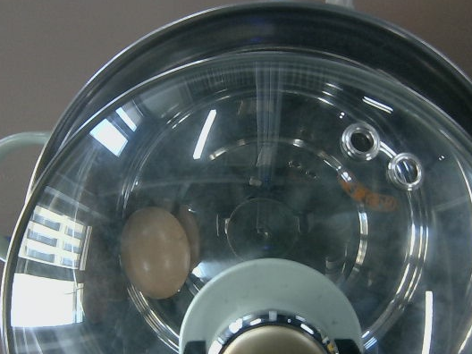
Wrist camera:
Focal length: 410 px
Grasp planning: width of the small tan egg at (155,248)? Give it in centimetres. 4.1 cm or so.
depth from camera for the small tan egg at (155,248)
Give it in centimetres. Somewhere near 24.9 cm.
